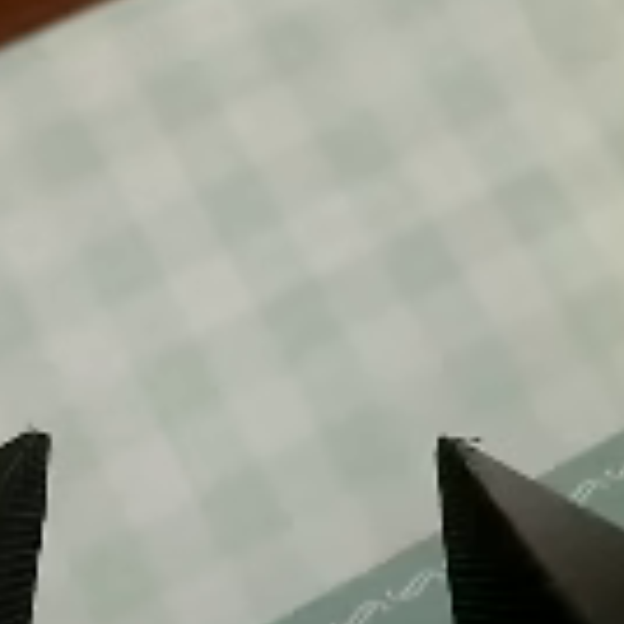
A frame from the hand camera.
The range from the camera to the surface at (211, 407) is 61.7 centimeters.
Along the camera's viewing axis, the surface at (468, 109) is 67.1 centimeters out.
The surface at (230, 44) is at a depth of 67.1 centimeters.
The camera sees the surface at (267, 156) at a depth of 65.6 centimeters.
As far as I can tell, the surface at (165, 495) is 60.3 centimeters from the camera.
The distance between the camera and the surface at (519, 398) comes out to 62.9 centimeters.
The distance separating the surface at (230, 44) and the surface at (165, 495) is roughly 27.1 centimeters.
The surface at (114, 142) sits 65.2 centimeters from the camera.
